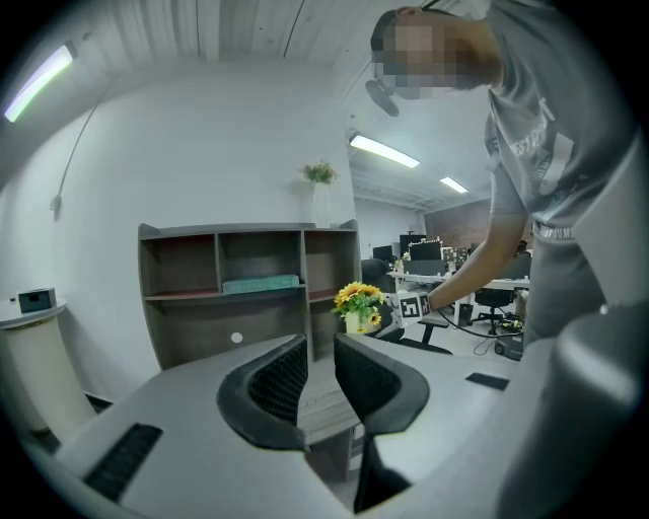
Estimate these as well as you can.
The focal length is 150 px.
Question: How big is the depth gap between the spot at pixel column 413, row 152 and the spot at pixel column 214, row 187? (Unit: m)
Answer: 1.248

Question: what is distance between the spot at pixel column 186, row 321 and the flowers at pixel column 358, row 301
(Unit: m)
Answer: 0.568

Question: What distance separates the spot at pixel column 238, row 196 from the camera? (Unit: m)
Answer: 0.459

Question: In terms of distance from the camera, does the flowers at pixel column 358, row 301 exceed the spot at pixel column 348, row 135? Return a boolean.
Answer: false

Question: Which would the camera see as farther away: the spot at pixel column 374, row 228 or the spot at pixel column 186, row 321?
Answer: spot at pixel column 374, row 228

